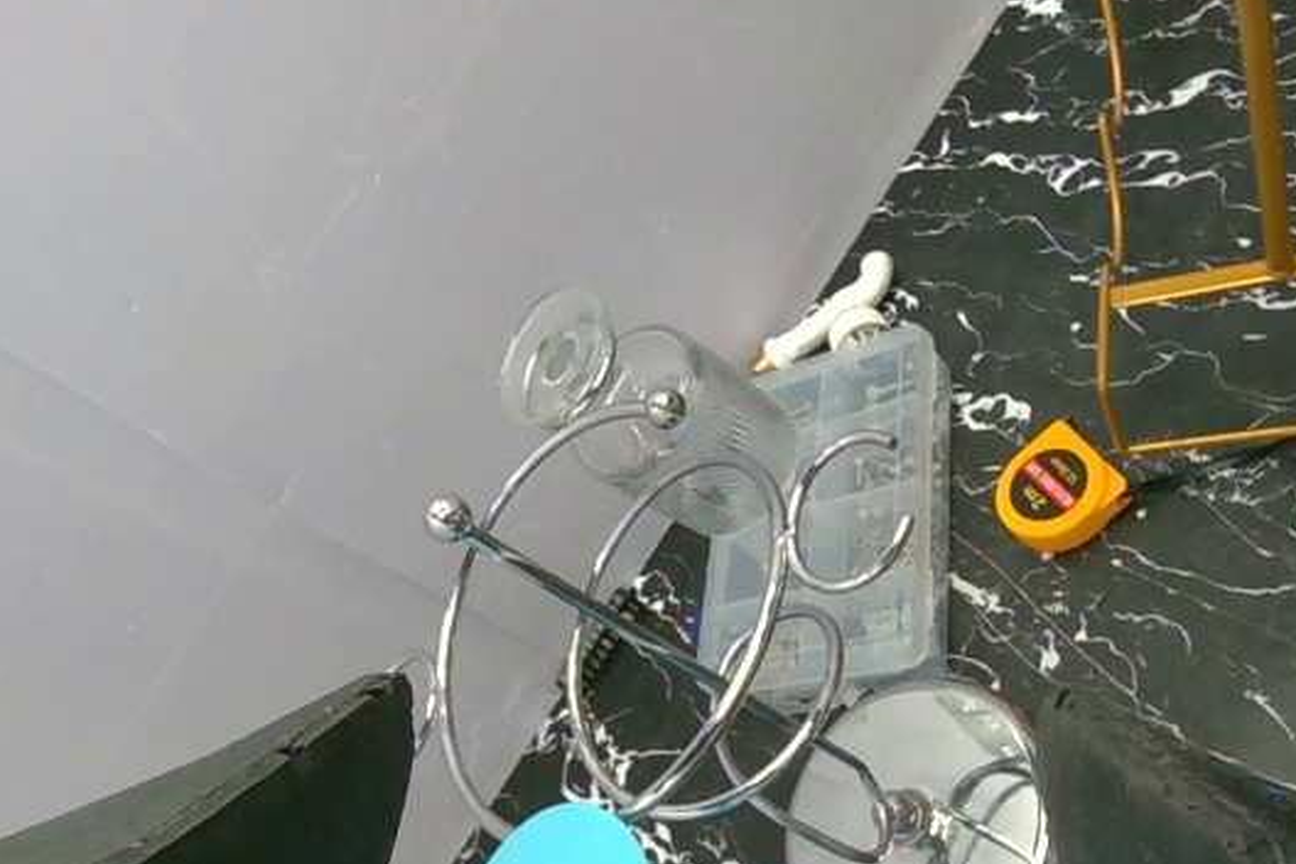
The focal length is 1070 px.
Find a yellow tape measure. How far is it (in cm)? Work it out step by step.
Position in the image: (1064, 492)
Endpoints: (1013, 535), (1099, 454)
Size in the image = √((1099 - 1013)² + (535 - 454)²) = 118 px
Real size ≈ 5.6 cm
Depth = focal length × real size / size in the image = 1070 × 5.6 / 118 = 50.8 cm
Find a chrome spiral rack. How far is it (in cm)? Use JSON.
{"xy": [911, 764], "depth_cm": 51.1}
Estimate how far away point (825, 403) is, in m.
0.612
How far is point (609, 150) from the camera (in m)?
0.599
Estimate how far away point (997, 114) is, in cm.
68.4
